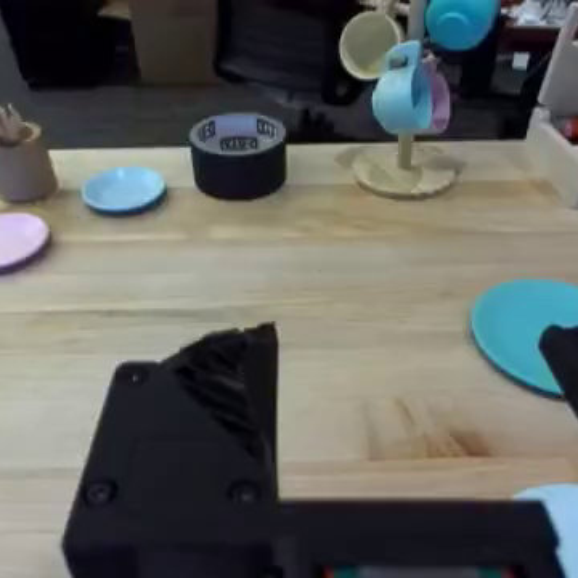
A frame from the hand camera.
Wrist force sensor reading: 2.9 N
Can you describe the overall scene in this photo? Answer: A light wooden table holds several pastel plates, a roll of dark tape, a small container and a stand with cups hanging from it. Black gripper parts fill much of the foreground. Behind the table is a dim area with what looks like an office chair.
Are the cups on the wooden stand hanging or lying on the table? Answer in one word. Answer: Hanging
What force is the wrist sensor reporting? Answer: The wrist sensor is reporting a force of 2.9 N.
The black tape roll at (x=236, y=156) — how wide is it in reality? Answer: 90 millimeters
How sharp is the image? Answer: The image is somewhat soft and blurry, with little fine detail.
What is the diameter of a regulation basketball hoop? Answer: A regulation basketball hoop is 18 inches, or about 46 centimetres, in diameter.
